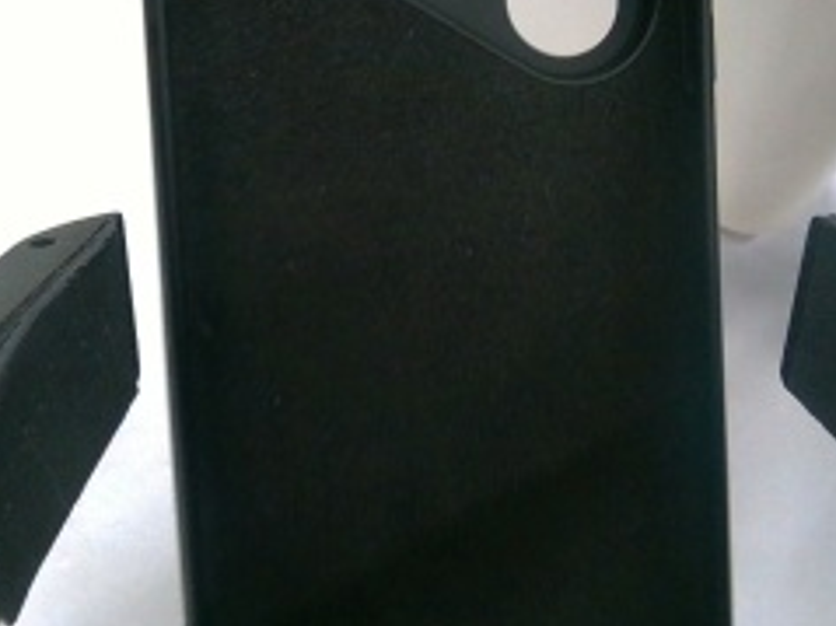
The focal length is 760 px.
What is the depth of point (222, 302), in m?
0.091
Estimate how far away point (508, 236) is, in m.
0.095
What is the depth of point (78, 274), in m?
0.078
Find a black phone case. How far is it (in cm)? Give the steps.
Pixel: (438, 215)
Opposite edges: (164, 250), (712, 230)
Apparent size = √((712 − 164)² + (250 − 230)²) = 548 px
Actual size ≈ 6.8 cm
Distance = focal length × actual size / apparent size = 760 × 6.8 / 548 = 9.4 cm
